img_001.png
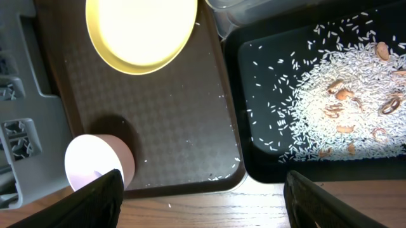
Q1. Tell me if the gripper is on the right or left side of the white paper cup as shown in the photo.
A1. Right

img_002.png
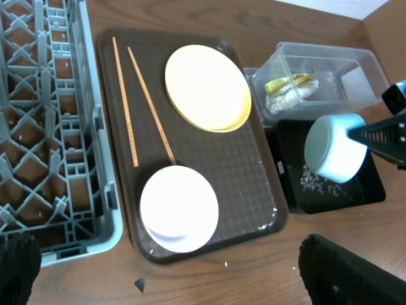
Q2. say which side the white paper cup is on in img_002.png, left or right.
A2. Right

